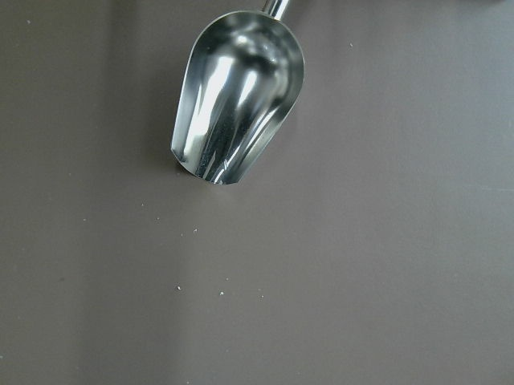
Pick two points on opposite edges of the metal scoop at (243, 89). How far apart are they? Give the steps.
Actual size ≈ 9.4 cm
Endpoints: (185, 73), (294, 104)
Size in the image = √((294 − 185)² + (104 − 73)²) = 113 px
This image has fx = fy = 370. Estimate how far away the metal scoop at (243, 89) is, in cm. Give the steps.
Distance from the camera = focal length × actual size ÷ size in the image = 370 × 9.4 ÷ 113 = 30.8 cm
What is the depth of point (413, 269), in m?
0.349
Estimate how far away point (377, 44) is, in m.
0.350
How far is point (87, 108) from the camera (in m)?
0.340
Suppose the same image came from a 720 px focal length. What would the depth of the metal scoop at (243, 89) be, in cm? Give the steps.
Distance from the camera = focal length × actual size ÷ size in the image = 720 × 9.4 ÷ 113 = 59.9 cm
